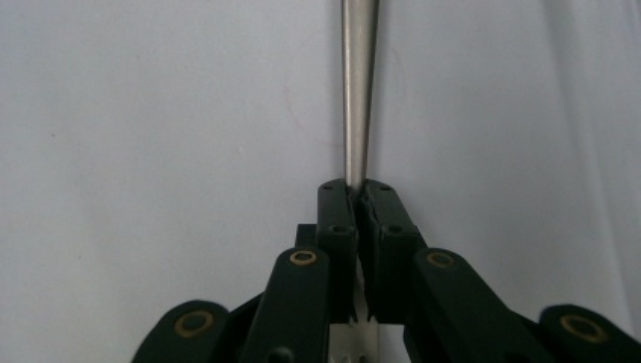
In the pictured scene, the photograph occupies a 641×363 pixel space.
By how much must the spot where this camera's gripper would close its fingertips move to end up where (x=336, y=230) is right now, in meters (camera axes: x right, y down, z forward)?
(-0.005, 0.005, -0.037)

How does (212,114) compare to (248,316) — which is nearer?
(248,316)

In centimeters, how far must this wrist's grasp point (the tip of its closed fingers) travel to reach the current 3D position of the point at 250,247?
3.8

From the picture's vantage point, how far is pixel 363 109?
0.10m

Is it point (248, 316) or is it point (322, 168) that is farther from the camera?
point (322, 168)

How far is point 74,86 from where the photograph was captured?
0.370ft

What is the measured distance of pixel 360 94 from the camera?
0.309 feet

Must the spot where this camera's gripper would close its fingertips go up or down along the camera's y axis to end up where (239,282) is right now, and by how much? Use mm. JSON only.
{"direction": "down", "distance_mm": 30}

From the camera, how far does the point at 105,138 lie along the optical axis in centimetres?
11.4

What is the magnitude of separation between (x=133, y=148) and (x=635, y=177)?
172mm

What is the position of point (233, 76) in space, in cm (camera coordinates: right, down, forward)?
(-2.9, -3.5, 11.1)

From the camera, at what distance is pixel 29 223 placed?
119 millimetres

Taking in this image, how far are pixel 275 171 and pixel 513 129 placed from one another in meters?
0.08

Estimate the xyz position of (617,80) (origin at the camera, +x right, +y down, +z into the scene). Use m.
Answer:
(0.097, -0.033, 0.107)

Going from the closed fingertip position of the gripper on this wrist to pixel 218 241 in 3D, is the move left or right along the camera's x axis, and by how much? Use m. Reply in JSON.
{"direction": "left", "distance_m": 0.045}

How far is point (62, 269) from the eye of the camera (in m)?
0.12

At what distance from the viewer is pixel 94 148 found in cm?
11.5

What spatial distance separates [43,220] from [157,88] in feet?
0.21

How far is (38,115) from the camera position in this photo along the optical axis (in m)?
0.11

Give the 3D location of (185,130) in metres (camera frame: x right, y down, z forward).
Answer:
(-0.047, -0.017, 0.113)

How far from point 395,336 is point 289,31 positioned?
0.334 feet

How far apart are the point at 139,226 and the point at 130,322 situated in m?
0.04

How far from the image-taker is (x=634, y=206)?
111 millimetres

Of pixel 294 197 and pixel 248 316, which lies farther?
pixel 294 197
